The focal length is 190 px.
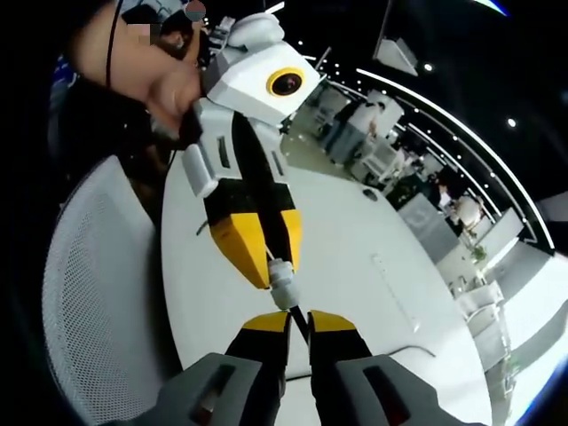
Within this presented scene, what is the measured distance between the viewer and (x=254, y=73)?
0.092m

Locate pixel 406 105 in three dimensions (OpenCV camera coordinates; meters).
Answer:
(3.253, -3.297, 3.884)

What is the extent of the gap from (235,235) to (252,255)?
1.5 cm

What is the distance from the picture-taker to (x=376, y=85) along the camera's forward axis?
406.1cm

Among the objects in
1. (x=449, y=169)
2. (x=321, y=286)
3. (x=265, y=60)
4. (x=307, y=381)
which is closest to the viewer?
(x=265, y=60)

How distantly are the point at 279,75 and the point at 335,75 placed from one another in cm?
625.7

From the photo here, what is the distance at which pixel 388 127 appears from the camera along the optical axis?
416.7cm

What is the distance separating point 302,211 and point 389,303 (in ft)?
1.261

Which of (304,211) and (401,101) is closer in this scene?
(304,211)

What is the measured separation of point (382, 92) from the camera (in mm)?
3971

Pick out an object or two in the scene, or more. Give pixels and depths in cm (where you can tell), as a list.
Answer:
- mesh chair (98, 294)
- gland (282, 286): 11.2 cm
- cable (301, 322)

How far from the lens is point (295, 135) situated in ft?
11.886

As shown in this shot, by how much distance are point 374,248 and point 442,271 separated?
8.594 feet

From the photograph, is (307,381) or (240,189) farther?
(307,381)

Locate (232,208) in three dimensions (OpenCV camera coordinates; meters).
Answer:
(-0.033, -0.007, 0.099)

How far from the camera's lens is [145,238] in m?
0.273

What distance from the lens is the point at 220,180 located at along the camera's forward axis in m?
0.098

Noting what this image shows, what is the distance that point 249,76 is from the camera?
0.093 m
